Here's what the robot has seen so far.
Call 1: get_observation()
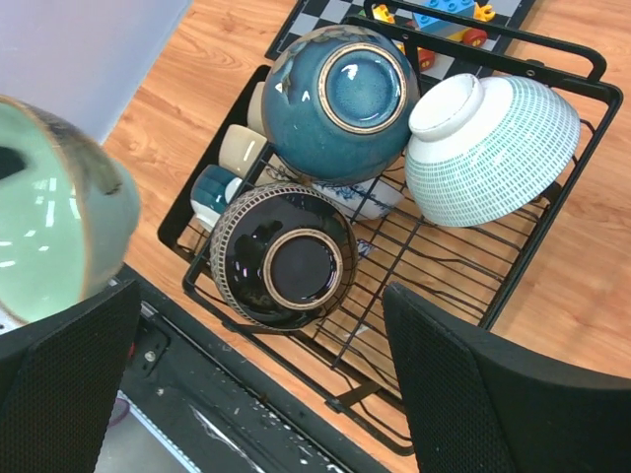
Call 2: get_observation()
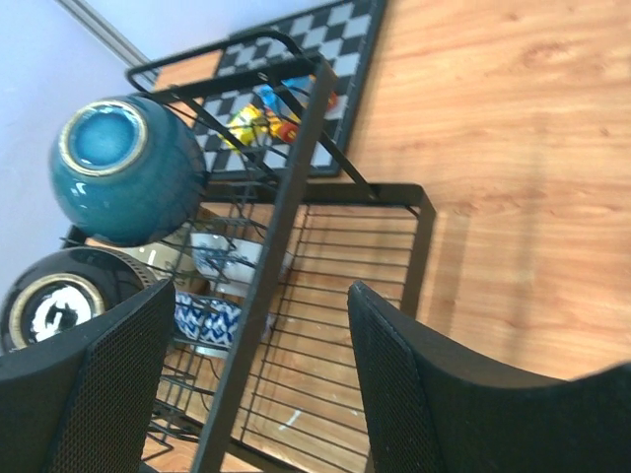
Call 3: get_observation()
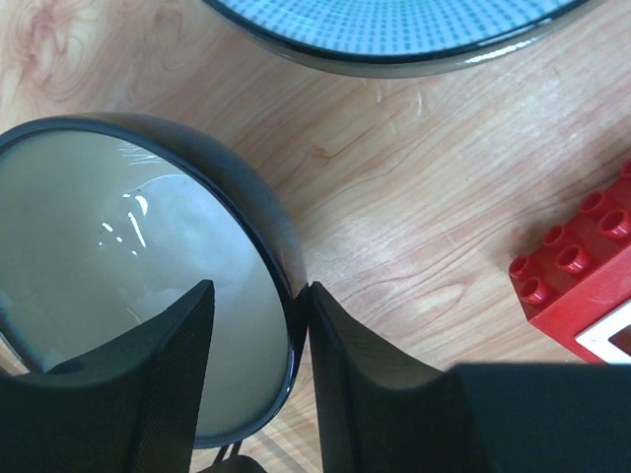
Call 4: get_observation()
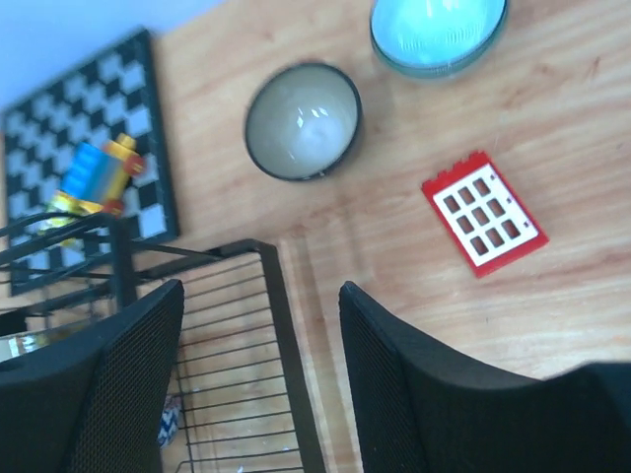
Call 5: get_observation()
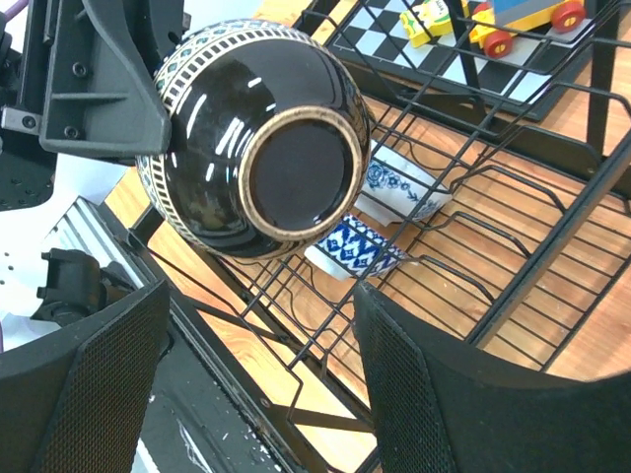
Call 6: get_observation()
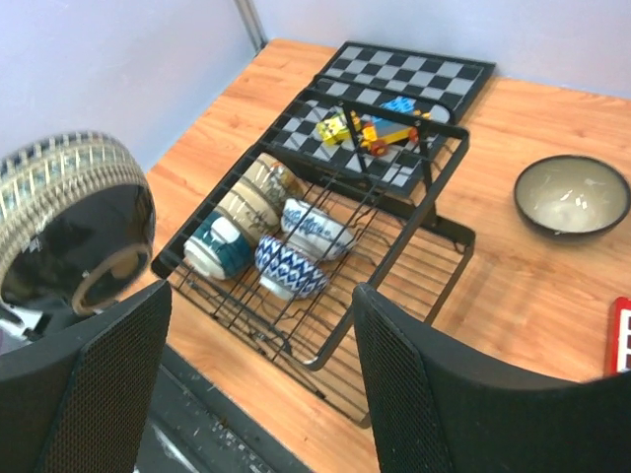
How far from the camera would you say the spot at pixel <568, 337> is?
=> Approximately 52.9 centimeters
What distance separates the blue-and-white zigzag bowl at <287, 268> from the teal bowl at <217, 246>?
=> Approximately 11.7 centimeters
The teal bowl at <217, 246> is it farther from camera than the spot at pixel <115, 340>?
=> Yes
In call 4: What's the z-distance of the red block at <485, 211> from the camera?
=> Approximately 38.4 centimeters
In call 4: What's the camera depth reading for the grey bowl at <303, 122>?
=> Approximately 46.9 centimeters
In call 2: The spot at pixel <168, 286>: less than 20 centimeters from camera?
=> Yes
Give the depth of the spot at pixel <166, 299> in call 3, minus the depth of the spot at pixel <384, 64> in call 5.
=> -36.5 centimeters
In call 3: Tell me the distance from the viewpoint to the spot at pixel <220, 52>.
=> Approximately 15.7 centimeters
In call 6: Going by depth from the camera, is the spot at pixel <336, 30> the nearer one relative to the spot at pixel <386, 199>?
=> No
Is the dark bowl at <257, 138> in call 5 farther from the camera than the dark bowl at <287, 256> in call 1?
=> No
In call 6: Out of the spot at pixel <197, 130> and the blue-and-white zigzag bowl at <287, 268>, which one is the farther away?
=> The spot at pixel <197, 130>
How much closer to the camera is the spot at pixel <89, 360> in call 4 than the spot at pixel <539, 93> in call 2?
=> 38.9 centimeters
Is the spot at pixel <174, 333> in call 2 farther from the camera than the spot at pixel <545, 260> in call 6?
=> No
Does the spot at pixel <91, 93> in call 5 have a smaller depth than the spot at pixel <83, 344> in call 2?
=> No
